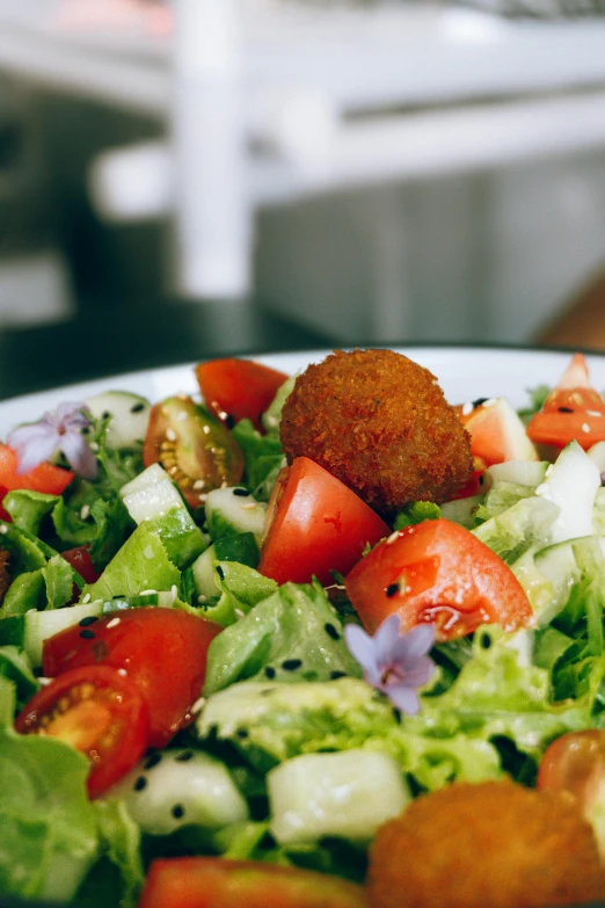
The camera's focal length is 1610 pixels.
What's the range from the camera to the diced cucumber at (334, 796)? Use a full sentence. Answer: The diced cucumber at (334, 796) sits 27.2 cm from the camera.
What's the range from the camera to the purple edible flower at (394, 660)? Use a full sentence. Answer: The purple edible flower at (394, 660) sits 28.3 cm from the camera.
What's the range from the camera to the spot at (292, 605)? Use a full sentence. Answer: The spot at (292, 605) sits 31.0 cm from the camera.
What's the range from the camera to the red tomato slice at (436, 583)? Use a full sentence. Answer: The red tomato slice at (436, 583) sits 30.4 cm from the camera.
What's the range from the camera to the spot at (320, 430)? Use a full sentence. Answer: The spot at (320, 430) sits 34.1 cm from the camera.
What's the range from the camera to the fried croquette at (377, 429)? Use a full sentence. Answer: The fried croquette at (377, 429) sits 33.7 cm from the camera.
